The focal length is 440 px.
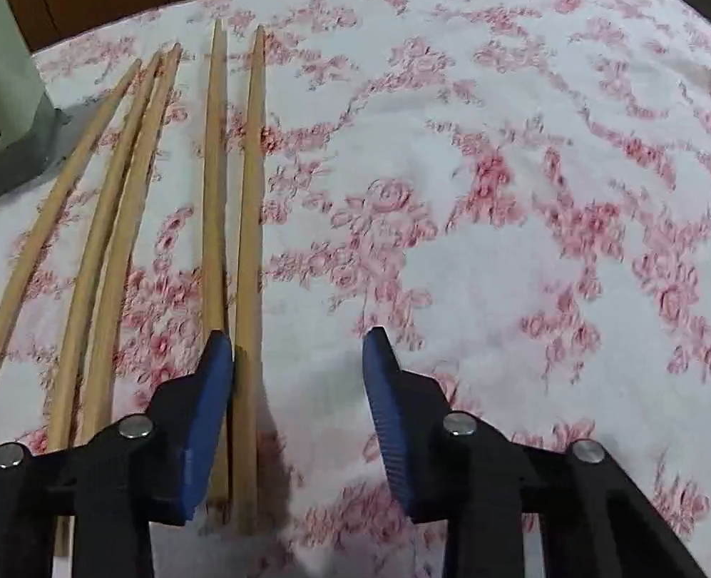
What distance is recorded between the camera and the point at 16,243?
0.521ft

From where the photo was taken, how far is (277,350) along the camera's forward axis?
0.139m

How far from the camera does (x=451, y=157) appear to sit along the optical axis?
18.1 cm

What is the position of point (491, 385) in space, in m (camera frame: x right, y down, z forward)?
(0.043, 0.031, 0.133)

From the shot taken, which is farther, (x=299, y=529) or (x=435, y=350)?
(x=435, y=350)

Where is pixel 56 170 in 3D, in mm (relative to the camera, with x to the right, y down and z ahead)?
(-153, -58, 182)

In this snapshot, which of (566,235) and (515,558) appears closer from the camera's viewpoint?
(515,558)

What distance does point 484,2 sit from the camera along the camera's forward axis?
0.266m

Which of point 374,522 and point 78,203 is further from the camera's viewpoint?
point 78,203

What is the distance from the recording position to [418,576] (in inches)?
4.12

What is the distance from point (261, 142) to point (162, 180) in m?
0.048

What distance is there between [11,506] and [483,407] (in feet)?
0.404

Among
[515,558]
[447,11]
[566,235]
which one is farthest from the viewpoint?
[447,11]

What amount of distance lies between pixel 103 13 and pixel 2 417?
1.402 meters

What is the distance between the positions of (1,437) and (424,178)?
196mm

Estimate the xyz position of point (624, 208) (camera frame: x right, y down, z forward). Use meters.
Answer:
(0.121, -0.031, 0.168)

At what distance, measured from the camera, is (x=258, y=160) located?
17.9cm

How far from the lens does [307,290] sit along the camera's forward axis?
0.149 metres

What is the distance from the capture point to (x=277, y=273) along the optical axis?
6.01 inches

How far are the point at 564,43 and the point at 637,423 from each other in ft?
0.797

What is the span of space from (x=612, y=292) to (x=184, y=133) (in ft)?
0.663

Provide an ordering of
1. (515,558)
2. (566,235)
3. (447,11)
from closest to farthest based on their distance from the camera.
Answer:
(515,558), (566,235), (447,11)

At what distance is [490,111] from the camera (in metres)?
0.198
